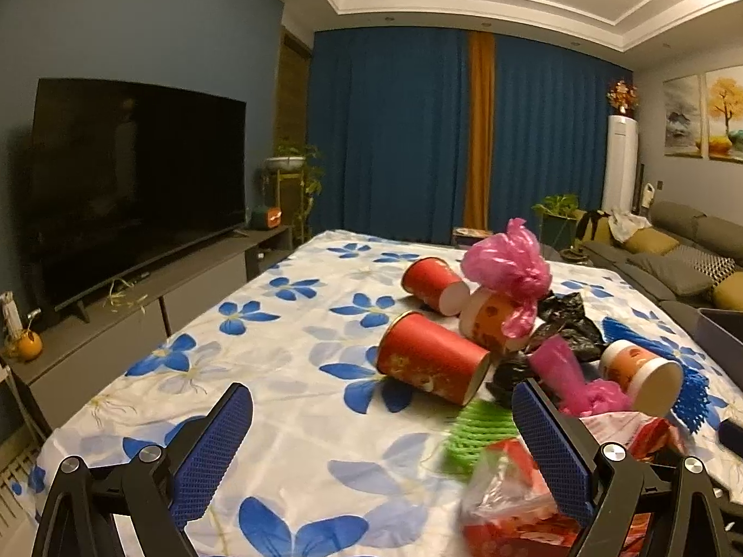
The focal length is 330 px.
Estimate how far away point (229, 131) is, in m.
1.61
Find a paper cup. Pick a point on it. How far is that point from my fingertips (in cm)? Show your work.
Where the fingertips would meet: pixel (381, 382), depth ≈ 13.1 cm
Paper cup: pixel (429, 279), depth ≈ 44.4 cm
Forward = object depth - fingertip depth = 44.4 - 13.1 = 31.3 cm
Right of the fingertips ≈ 6.4 cm
Down from the fingertips ≈ -5.7 cm
Distance = √(forward² + right² + down²) = √(31.3² + 6.4² + (-5.7)²) = 32.5 cm
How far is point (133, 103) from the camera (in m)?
0.90
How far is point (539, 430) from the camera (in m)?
0.09
